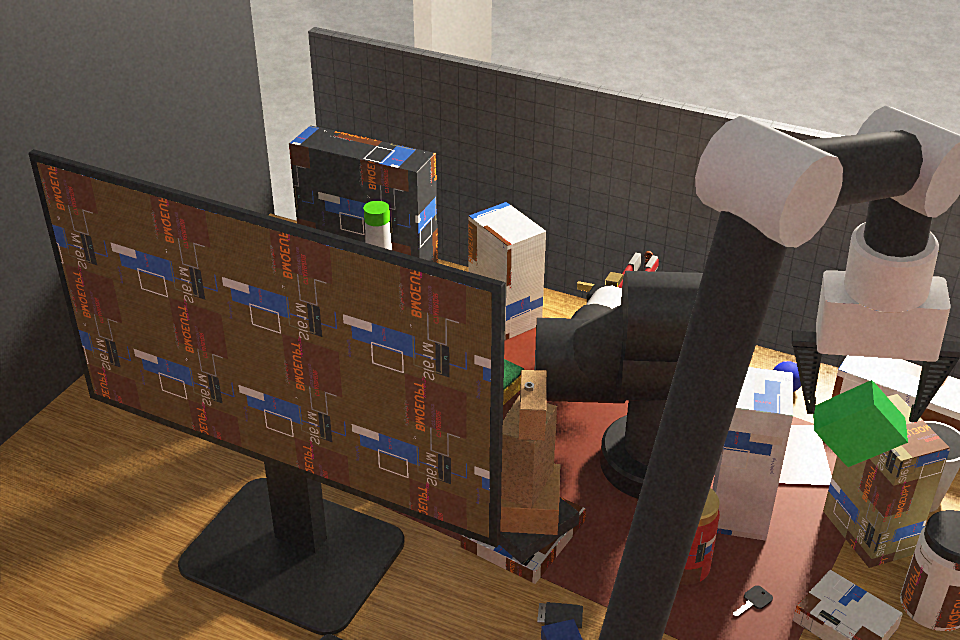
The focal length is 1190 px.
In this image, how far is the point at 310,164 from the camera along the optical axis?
5.178ft

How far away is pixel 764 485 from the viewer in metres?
1.335

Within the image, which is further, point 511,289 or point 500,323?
point 511,289

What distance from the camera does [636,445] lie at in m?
1.429

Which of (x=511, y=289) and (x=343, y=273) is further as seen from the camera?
(x=511, y=289)

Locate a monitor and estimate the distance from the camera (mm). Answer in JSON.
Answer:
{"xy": [287, 378], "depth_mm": 1189}

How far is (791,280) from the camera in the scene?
1.817 m

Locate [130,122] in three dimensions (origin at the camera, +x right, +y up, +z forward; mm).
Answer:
(-463, 262, 1576)

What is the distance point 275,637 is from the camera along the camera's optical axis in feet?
4.177

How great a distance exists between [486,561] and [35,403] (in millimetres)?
639

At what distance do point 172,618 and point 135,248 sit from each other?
1.346ft

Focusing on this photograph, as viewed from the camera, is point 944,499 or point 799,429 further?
point 799,429

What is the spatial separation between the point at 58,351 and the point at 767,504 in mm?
921

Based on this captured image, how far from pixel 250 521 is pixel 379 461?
276mm

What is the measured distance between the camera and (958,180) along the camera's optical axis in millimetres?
859

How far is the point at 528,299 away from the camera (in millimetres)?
1670

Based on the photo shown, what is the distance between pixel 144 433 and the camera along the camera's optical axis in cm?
152.9

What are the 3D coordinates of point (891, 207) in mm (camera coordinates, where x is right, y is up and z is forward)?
(302, 82, 872)
